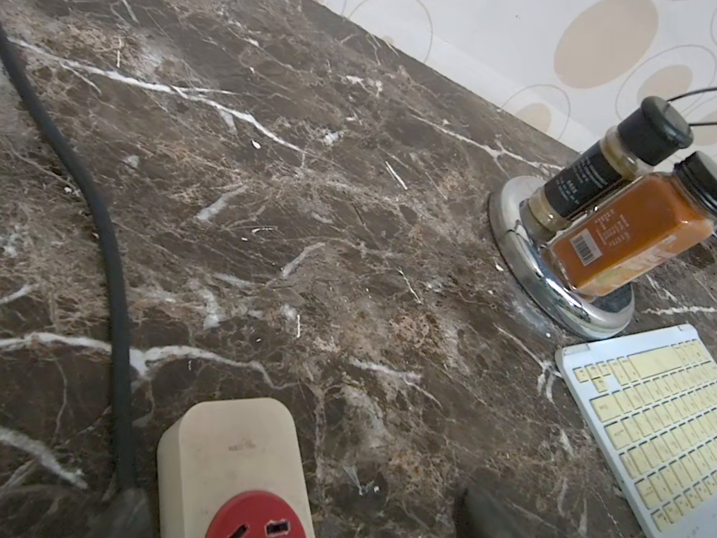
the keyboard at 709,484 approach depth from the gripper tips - 0.165 meters.
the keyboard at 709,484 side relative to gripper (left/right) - Right.
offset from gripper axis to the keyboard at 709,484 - 0.295 meters to the right; 0.204 meters down.
